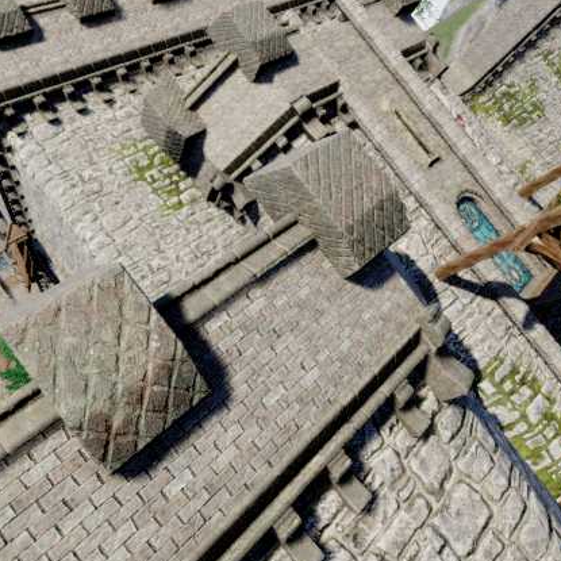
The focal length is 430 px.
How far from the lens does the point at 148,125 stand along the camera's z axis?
46.0 ft

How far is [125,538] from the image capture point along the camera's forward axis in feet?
14.5

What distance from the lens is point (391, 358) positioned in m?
6.32

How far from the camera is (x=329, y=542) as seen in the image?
566cm

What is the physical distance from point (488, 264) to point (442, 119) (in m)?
5.41

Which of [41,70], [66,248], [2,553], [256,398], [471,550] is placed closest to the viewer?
[2,553]

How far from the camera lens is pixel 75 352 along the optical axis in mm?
4367

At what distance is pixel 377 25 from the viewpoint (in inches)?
607

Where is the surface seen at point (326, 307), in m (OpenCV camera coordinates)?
(0.66, 0.40, 6.28)

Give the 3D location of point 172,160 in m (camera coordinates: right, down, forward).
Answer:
(-3.79, -4.19, 15.19)

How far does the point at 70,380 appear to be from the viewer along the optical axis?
4268 millimetres

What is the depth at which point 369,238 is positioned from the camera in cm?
633

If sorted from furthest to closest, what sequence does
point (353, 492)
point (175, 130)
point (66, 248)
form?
point (66, 248)
point (175, 130)
point (353, 492)

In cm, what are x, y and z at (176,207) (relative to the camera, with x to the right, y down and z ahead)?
(-353, -246, 1465)

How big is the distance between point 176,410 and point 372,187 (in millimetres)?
4163

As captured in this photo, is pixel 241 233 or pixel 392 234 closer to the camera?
pixel 392 234

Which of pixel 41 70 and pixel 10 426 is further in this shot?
pixel 41 70

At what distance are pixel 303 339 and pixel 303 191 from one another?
82.2 inches

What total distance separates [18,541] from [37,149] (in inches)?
496

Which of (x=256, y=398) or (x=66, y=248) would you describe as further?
(x=66, y=248)

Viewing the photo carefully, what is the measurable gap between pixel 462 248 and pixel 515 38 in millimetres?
28084

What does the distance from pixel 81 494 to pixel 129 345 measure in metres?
1.60

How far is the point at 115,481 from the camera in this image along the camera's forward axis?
4570 millimetres
